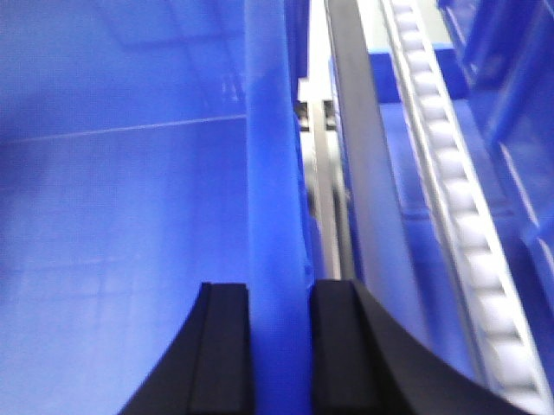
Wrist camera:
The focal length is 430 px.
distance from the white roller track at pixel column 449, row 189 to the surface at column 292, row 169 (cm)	28.2
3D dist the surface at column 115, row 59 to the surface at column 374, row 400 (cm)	26.2
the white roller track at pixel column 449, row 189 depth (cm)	37.7
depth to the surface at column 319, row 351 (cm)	9.1
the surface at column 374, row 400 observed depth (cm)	7.6
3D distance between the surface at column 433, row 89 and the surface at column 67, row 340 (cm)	38.4
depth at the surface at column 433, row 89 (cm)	42.9
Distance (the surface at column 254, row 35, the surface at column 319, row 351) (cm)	14.8
